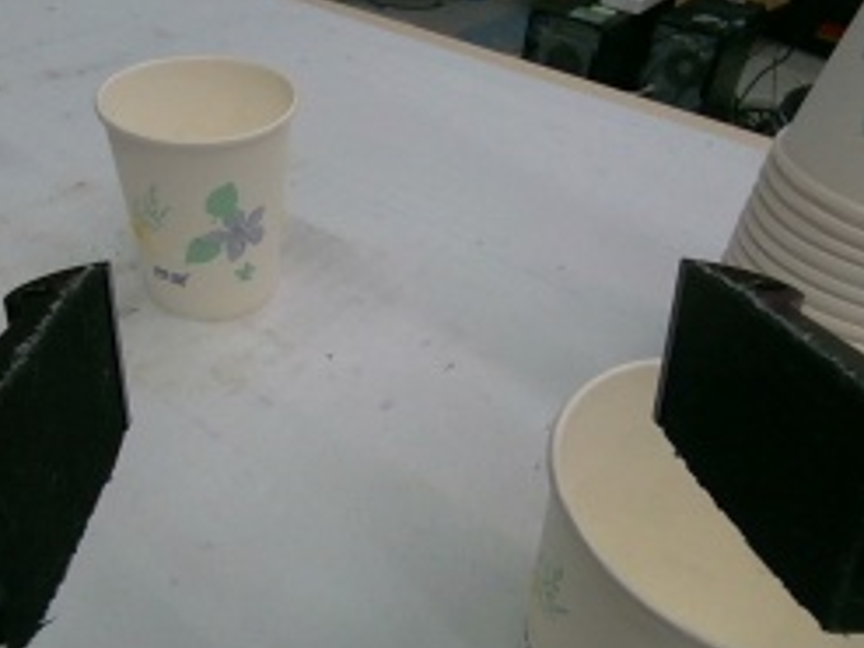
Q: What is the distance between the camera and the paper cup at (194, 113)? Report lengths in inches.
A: 12
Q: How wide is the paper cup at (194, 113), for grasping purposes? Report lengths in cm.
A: 6
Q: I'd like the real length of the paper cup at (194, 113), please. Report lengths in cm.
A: 10
